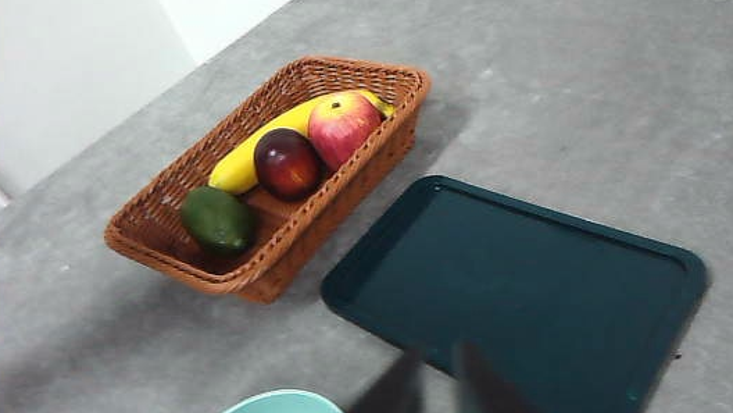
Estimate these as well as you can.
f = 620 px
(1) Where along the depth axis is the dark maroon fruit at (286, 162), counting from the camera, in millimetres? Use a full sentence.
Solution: The estimated depth of the dark maroon fruit at (286, 162) from the camera is 572 millimetres.
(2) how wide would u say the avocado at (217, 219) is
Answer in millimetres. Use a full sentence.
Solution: The avocado at (217, 219) is approximately 53 millimetres in width.
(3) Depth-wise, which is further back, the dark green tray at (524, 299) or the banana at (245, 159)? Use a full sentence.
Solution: Comparing the dark green tray at (524, 299) with the banana at (245, 159), the object at greater depth is the banana.
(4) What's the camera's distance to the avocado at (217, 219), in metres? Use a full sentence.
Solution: The z-distance from the camera to the avocado at (217, 219) is 0.555 metres.
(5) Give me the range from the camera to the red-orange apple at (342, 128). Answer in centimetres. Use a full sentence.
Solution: In this image, the depth of the red-orange apple at (342, 128) is roughly 57.4 centimetres.
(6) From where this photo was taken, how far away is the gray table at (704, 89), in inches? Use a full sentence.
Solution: From the lens, the gray table at (704, 89) is about 23.6 inches away.
